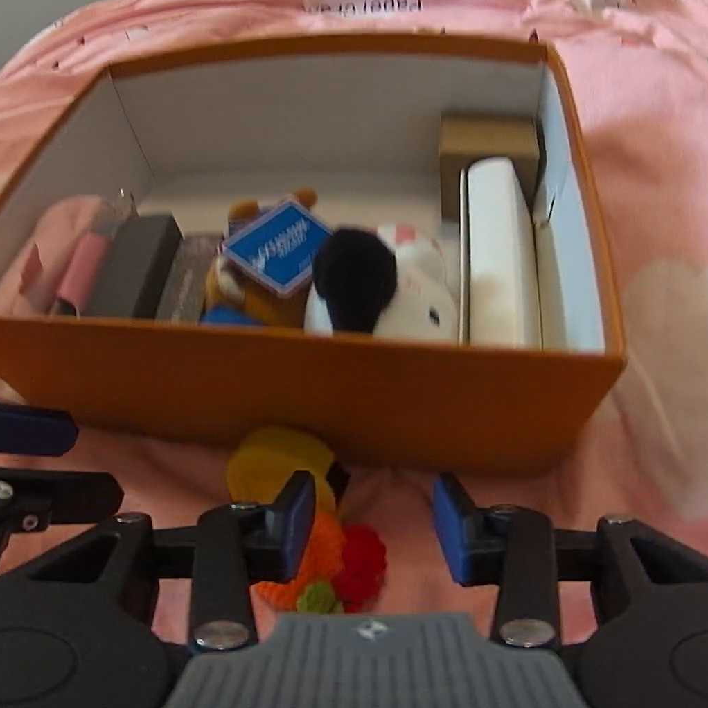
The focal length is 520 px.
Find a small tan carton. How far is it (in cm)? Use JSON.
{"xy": [489, 141], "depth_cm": 28.0}
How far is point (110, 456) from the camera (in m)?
0.250
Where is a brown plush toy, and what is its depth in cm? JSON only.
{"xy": [240, 290], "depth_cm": 21.1}
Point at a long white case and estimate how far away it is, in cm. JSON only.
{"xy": [501, 255], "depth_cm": 24.1}
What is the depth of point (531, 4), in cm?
50.5
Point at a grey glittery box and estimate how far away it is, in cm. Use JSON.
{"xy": [191, 280], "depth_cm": 24.4}
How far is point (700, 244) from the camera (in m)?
0.201
